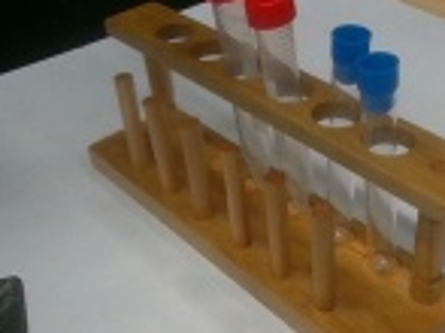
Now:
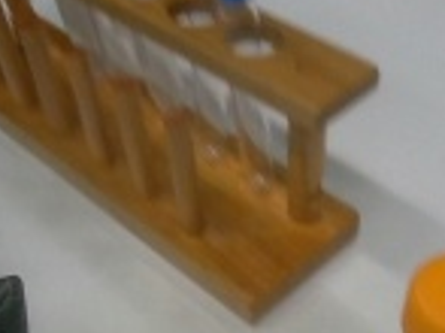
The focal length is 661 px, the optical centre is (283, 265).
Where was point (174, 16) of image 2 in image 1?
[316, 118]
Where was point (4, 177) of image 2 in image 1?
[149, 251]
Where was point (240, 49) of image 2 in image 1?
[376, 149]
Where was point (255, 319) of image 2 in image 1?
out of view
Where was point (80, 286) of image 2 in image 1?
out of view
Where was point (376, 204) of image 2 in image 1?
out of view
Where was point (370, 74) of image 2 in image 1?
out of view
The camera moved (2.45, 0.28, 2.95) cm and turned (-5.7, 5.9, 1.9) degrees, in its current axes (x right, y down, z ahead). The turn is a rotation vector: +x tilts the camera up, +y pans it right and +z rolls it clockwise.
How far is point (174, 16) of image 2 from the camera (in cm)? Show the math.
In image 1: (316, 118)
Lens distortion: small
Without the rotation = (316, 118) rotated by (5.7, -5.9, -1.9) degrees = (242, 47)
Disparity in x = 242 - 174 = 68 px
Pixels from centre = 242 - 283 = -41 px
Depth = (focal length * move right - pixels from centre * move ahead) / disparity = (661 * 2.45 - (-41) * 2.95) / 68 = (1619.45 - (-120.95)) / 68 = 1740.4 / 68 = 25.6 cm
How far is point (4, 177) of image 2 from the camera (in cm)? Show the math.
In image 1: (149, 251)
Lens distortion: small
Without the rotation = (149, 251) rotated by (5.7, -5.9, -1.9) degrees = (74, 189)
Disparity in x = 74 - 4 = 70 px
Pixels from centre = 74 - 283 = -209 px
Depth = (focal length * move right - pixels from centre * move ahead) / disparity = (661 * 2.45 - (-209) * 2.95) / 70 = (1619.45 - (-616.55)) / 70 = 2236 / 70 = 31.9 cm
